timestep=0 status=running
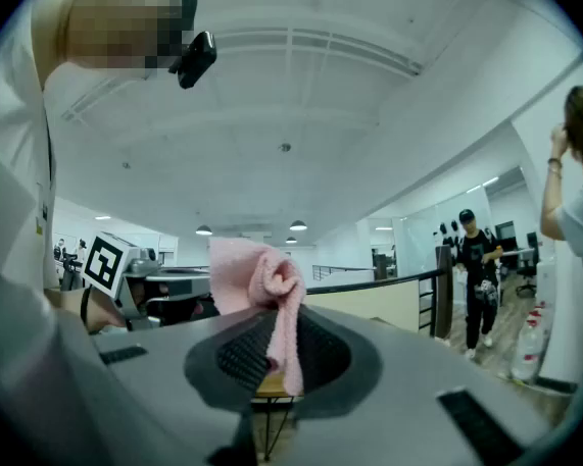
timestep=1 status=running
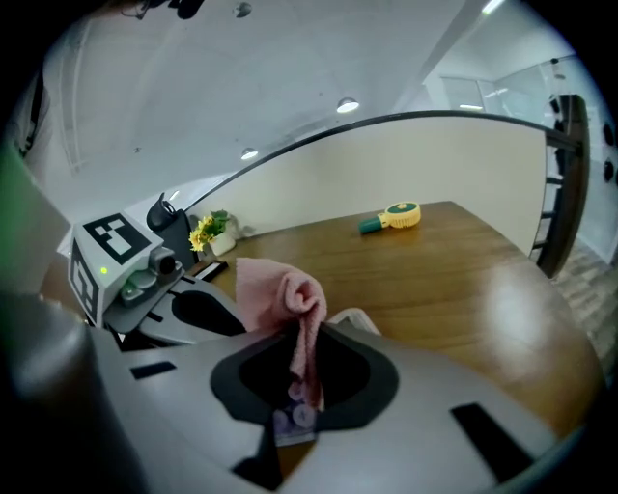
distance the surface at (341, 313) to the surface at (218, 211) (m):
0.65
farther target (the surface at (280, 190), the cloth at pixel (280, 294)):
surface at (280, 190)
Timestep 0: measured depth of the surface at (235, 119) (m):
2.25
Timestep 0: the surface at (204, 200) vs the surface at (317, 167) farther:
surface at (204, 200)
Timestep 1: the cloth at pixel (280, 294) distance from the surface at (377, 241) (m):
0.25
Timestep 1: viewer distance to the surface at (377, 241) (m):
0.29
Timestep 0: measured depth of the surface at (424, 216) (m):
3.36
